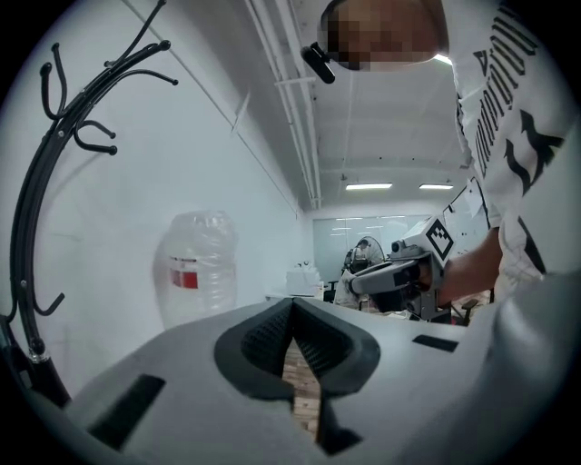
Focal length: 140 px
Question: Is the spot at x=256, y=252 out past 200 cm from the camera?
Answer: No.

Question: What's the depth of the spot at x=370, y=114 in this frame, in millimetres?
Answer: Approximately 1888 mm.

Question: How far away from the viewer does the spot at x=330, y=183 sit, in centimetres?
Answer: It's about 387.9 cm away.

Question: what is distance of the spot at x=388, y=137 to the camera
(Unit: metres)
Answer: Depth: 2.268 m.

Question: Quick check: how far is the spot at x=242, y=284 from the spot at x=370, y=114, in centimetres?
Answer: They're about 334.3 cm apart.

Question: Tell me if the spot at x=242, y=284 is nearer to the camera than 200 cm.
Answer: Yes.

